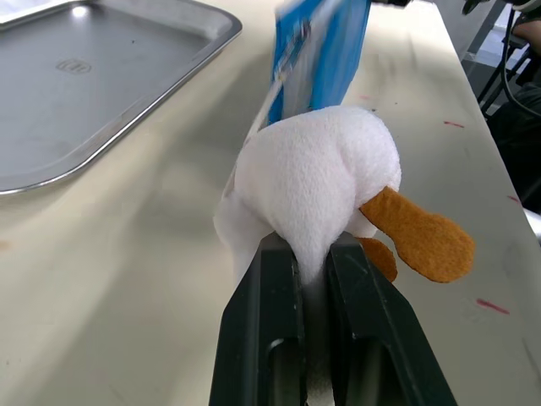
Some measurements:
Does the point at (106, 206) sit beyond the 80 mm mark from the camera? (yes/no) yes
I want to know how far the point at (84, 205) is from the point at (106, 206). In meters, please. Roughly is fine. about 0.01 m
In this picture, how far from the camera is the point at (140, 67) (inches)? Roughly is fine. about 12 in
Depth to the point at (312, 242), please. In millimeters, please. about 77 mm
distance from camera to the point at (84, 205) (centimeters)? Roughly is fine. about 18 cm
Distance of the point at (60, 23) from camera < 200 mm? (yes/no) no
